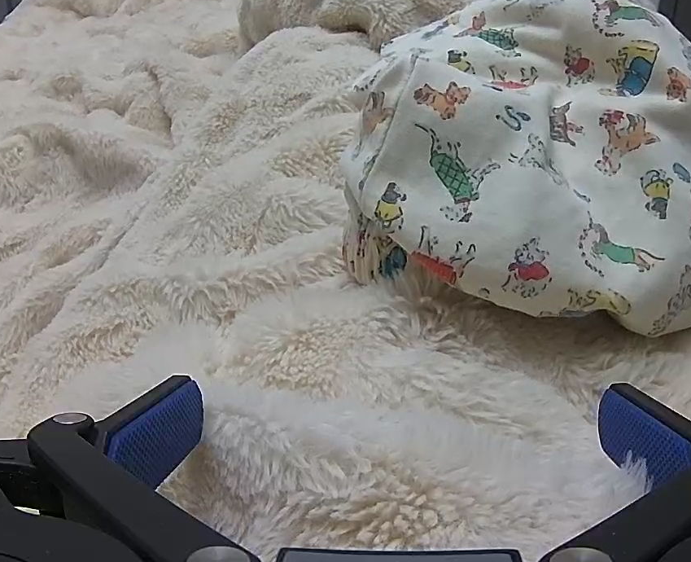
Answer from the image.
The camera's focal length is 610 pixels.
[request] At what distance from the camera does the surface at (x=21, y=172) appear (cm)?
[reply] Maybe 55.3 cm.
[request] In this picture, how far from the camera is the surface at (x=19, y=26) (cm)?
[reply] It's about 99.1 cm away.
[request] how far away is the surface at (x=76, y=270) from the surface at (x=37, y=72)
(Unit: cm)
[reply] roughly 51.4 cm
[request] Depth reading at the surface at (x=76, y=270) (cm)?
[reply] I'd estimate 41.0 cm.
